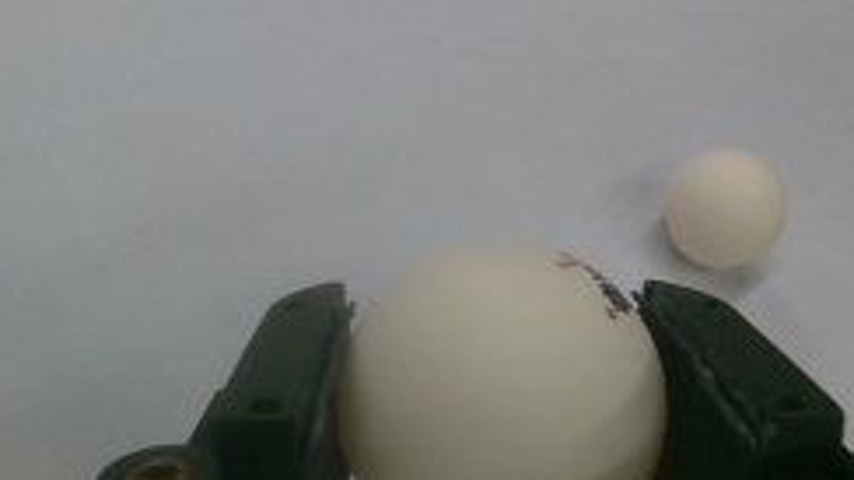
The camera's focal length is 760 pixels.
the white ball located at column 726, row 187 grasp width - 36 millimeters
the white ball located at column 726, row 187 depth from viewpoint - 236 millimeters
